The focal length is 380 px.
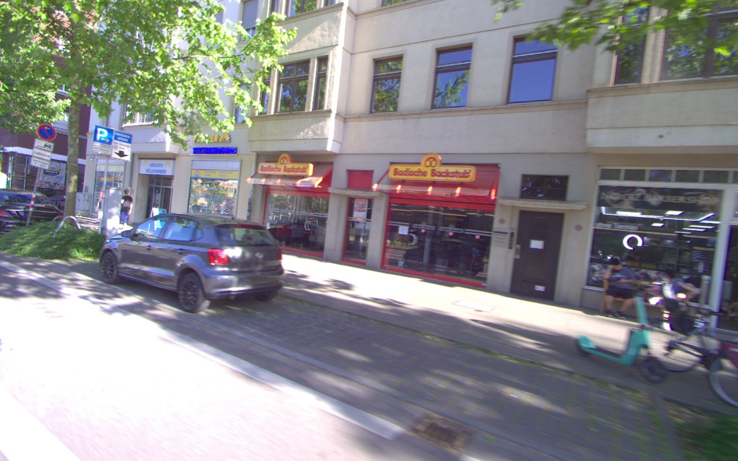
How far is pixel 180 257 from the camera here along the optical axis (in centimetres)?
585

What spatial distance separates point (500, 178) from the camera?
1033 centimetres

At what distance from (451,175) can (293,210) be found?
28.9 ft

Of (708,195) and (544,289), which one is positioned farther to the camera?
(544,289)

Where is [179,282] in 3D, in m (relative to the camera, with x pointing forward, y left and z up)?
(5.94, 2.99, -0.63)

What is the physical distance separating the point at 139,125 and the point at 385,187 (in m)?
14.7

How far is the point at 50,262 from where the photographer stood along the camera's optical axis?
28.0ft

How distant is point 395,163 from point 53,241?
9271mm

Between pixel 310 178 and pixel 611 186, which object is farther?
pixel 310 178

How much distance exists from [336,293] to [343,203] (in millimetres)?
5565

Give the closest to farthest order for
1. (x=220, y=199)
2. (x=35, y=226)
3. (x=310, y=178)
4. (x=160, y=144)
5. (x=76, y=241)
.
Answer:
(x=76, y=241), (x=35, y=226), (x=310, y=178), (x=220, y=199), (x=160, y=144)

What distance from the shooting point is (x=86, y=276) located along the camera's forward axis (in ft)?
24.6

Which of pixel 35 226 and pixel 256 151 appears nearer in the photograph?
pixel 35 226

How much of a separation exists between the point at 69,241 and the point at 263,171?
6.50m

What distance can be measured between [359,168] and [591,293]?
25.2ft

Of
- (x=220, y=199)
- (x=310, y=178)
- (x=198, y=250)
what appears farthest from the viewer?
(x=220, y=199)

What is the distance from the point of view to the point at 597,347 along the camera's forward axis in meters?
6.12

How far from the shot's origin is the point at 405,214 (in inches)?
785

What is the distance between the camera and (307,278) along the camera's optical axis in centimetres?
973

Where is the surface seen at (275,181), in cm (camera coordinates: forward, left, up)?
(1521, 383, 227)

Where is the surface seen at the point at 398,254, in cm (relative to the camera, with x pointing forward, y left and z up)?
(1492, -108, -50)

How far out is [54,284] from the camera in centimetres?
662

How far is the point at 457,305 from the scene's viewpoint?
816cm
